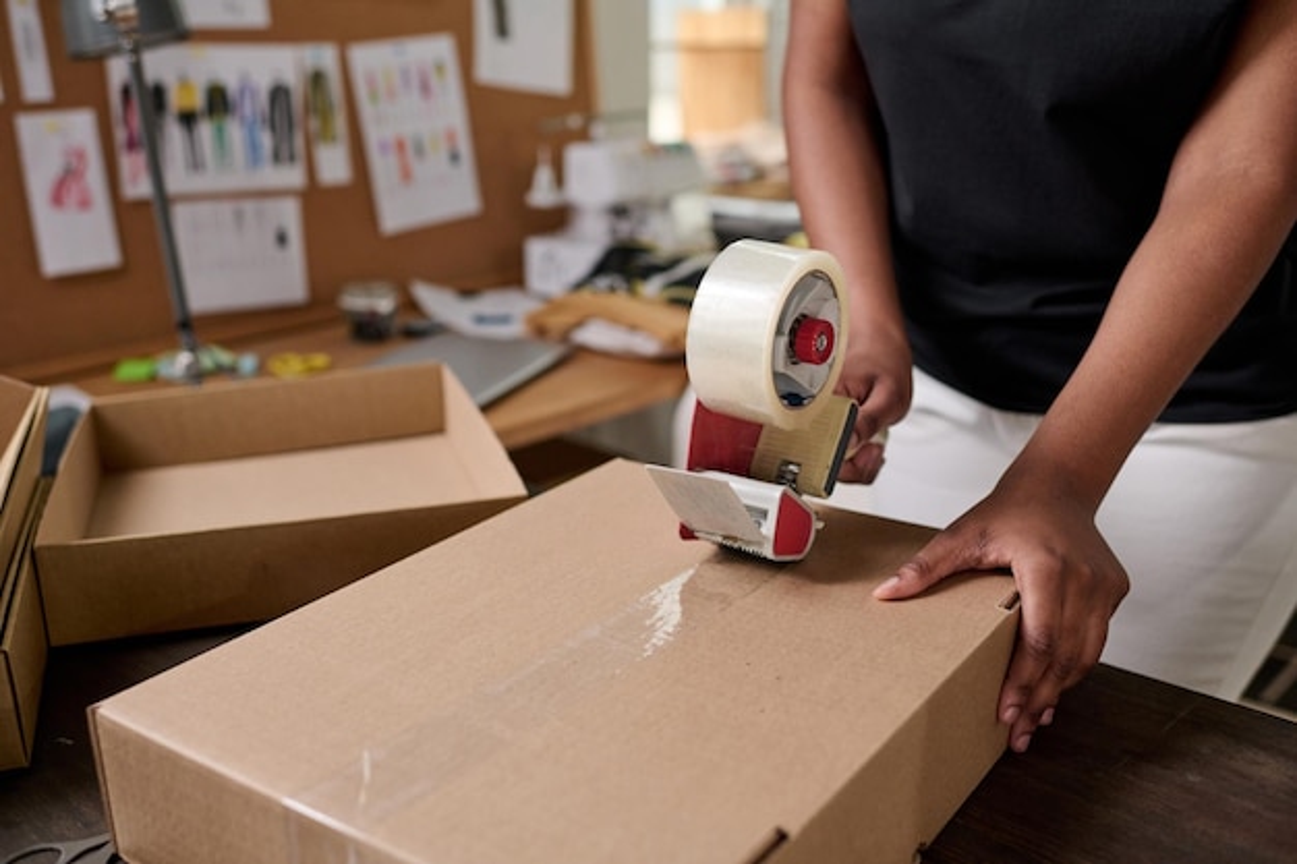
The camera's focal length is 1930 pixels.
[request] At what distance from the camera does the pinned paper sketch at pixel <415, 131> appear, in m? A rough figure will do.
[reply] 2.6 metres
[request] Distance between the pinned paper sketch at pixel <415, 131> and the handheld tape dispenser at pixel <761, 398> please
(in m) A rough figure will do.
[reply] 1.4 metres
[request] Kindly provide the distance between the laptop at pixel <481, 361> and the packing tape roll at pixel <767, 332>. (in m) A rough figure will do.
[reply] 1.0 metres
